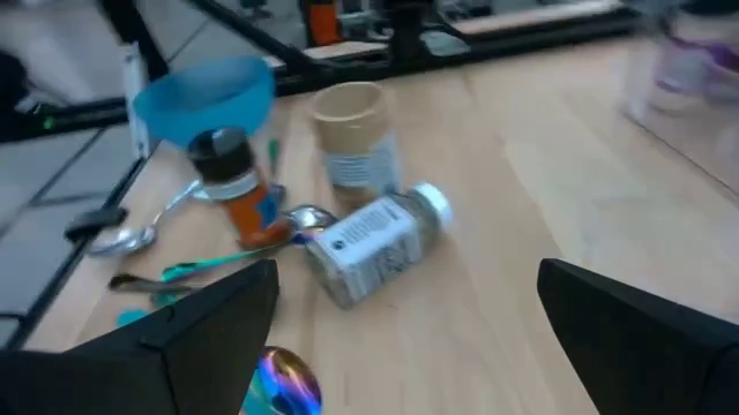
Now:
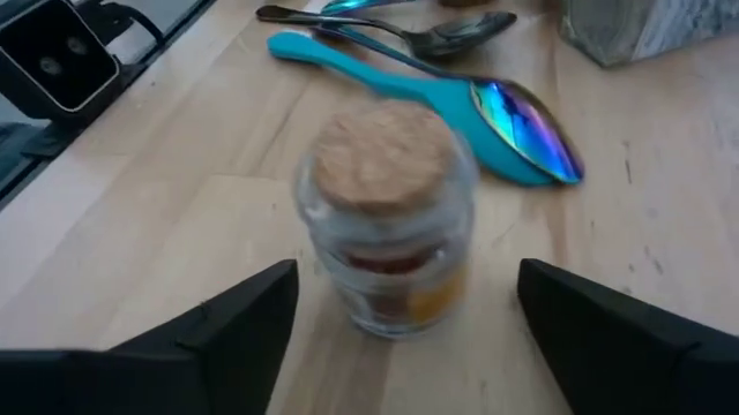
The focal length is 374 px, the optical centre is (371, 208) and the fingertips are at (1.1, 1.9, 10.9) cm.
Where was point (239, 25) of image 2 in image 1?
[95, 300]
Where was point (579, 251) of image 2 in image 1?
out of view
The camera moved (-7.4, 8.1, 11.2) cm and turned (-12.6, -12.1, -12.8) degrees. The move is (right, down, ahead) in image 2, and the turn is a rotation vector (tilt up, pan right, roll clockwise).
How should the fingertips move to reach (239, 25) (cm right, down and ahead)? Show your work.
In image 1: (95, 300)
Lens distortion: small
Without the rotation = (95, 300) rotated by (12.6, 12.1, 12.8) degrees = (201, 164)
Parallax in y = 164 - 25 = 139 px
Pixels from centre = 164 - 208 = -44 px
Depth = (focal length * move down - pixels from centre * move ahead) / parallax = (374 * 8.1 - (-44) * 11.2) / 139 = (3029.4 - (-492.8)) / 139 = 3522.2 / 139 = 25.3 cm
Right of the camera = (x - centre x) * depth / focal length = (239 - 371) * 25.3 / 374 = -8.9 cm
Down from the camera = (y - centre y) * depth / focal length = (25 - 208) * 25.3 / 374 = -12.4 cm
Offset = (right, down, depth) - fingertips = (-8.9, -12.4, 25.3) - (1.1, 1.9, 10.9) = (-10.0, -14.3, 14.4) cm
If I closed now, would that point be between the fingertips? no
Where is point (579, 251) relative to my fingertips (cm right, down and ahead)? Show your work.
In image 1: out of view, so can't triangulate
Depth by eye ~ 11.5 cm
Right of the camera = (x - centre x) * depth / focal length = (579 - 371) * 11.5 / 374 = 6.4 cm
Down from the camera = (y - centre y) * depth / focal length = (251 - 208) * 11.5 / 374 = 1.3 cm
Offset = (right, down, depth) - fingertips = (6.4, 1.3, 11.5) - (1.1, 1.9, 10.9) = (5.3, -0.6, 0.6) cm
If I closed now, would that point be between the fingertips? no
